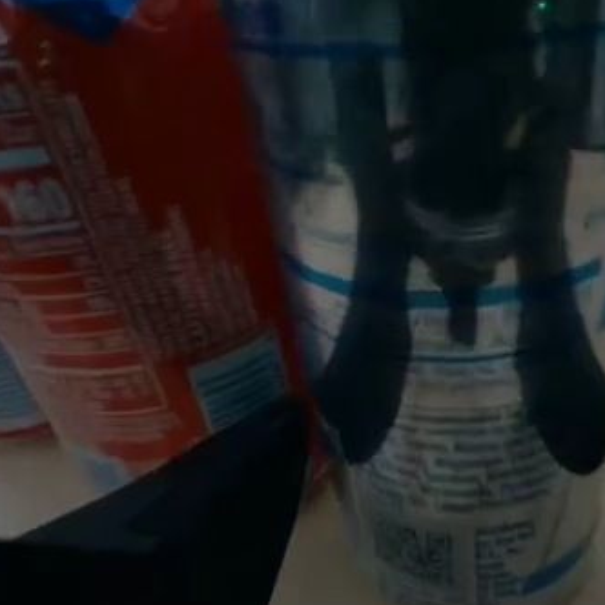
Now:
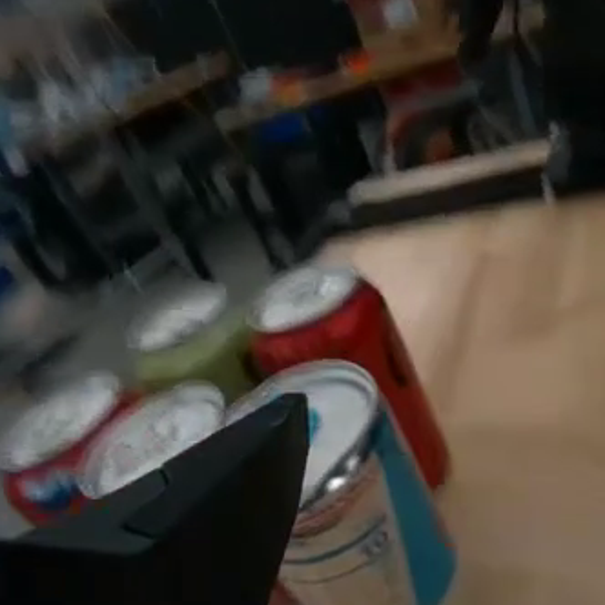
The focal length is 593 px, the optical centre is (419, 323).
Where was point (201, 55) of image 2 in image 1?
out of view
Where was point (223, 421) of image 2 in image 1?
moved
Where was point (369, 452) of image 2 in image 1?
moved
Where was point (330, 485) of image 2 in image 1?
moved
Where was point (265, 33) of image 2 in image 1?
out of view
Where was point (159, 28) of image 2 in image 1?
out of view
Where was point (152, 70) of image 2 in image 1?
out of view
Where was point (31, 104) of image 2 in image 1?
out of view
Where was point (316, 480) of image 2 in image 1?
moved
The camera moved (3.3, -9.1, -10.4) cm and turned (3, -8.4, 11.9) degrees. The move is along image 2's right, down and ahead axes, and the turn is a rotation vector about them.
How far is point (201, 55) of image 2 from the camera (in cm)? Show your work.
Same point in image 1: out of view, so can't triangulate
Depth ≈ 365.4 cm
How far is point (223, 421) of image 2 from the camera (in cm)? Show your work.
Same point in image 1: it moved, so can't triangulate
Depth ≈ 20.3 cm
